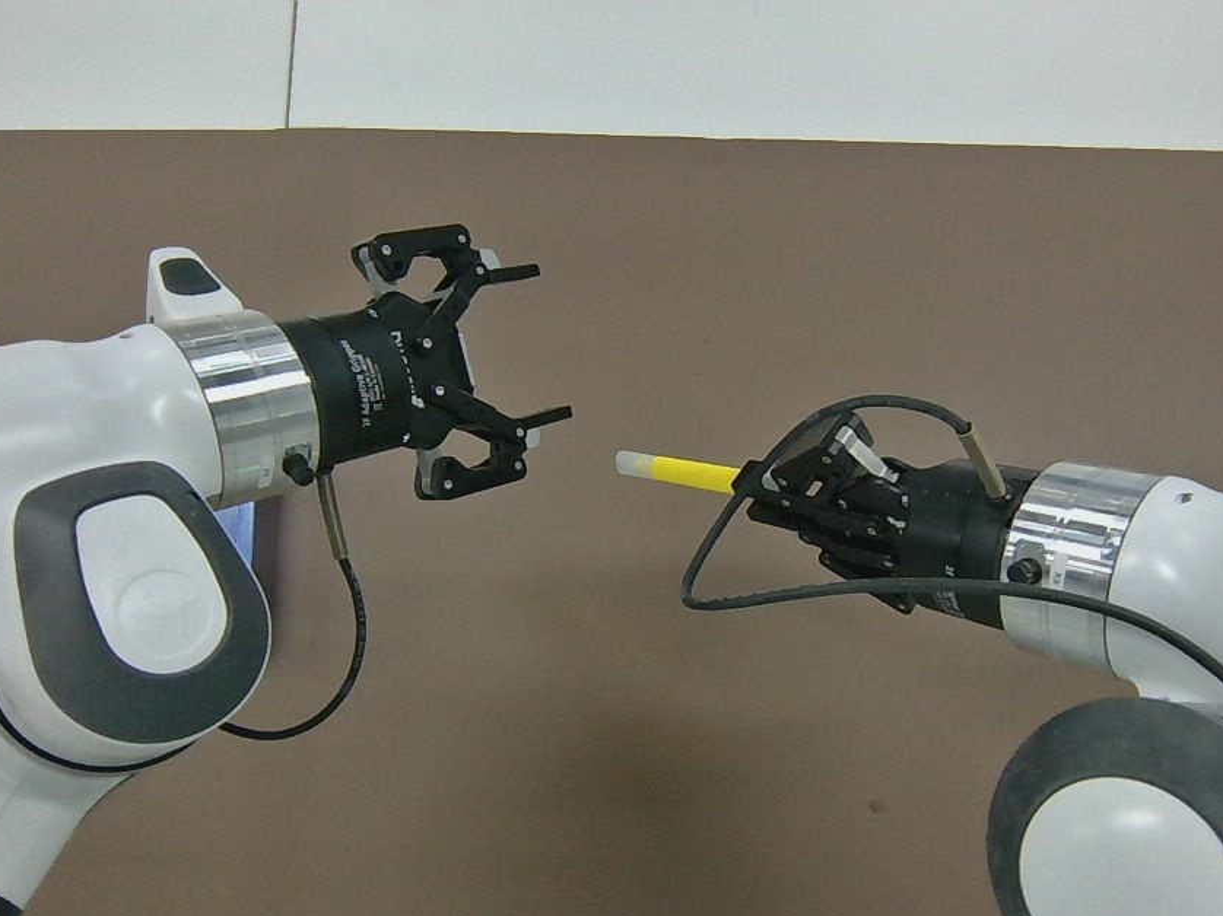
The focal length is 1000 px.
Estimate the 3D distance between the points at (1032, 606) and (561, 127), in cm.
70.7
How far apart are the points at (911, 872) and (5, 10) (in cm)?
115.4
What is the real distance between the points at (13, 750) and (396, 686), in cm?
41.7
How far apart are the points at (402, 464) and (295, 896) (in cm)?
37.3
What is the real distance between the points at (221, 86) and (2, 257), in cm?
25.3
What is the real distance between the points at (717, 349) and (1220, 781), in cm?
67.1
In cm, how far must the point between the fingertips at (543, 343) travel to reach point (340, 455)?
16.0
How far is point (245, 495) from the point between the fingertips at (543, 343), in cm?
21.2
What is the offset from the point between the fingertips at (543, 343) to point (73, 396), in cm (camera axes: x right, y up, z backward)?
-15.3, -6.0, 21.4
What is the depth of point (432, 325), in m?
0.54
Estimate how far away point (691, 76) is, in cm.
94.2
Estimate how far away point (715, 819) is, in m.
0.85
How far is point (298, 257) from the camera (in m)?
0.91
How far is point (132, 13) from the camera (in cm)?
95.0
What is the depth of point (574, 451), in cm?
89.0
